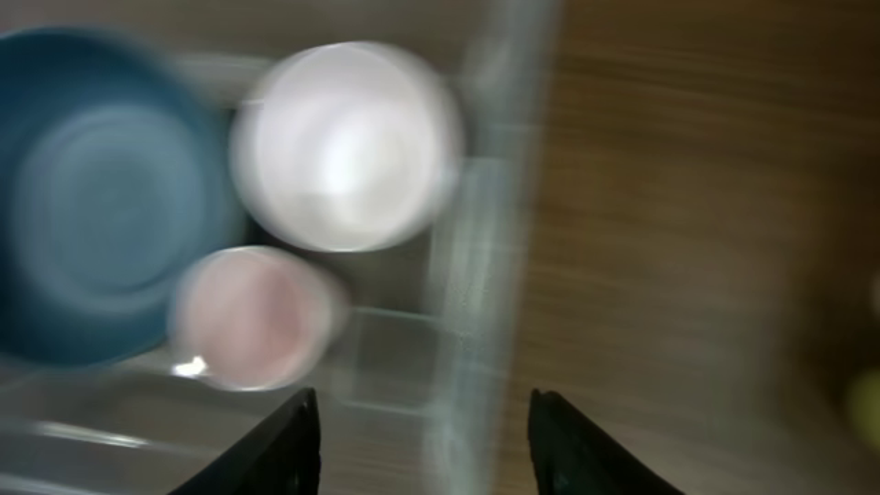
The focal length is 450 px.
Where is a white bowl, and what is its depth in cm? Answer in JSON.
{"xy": [347, 132], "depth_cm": 28.8}
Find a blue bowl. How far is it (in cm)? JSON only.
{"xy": [120, 208], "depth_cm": 30.6}
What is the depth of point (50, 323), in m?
0.288
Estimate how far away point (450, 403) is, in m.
0.319
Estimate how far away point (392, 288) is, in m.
0.322
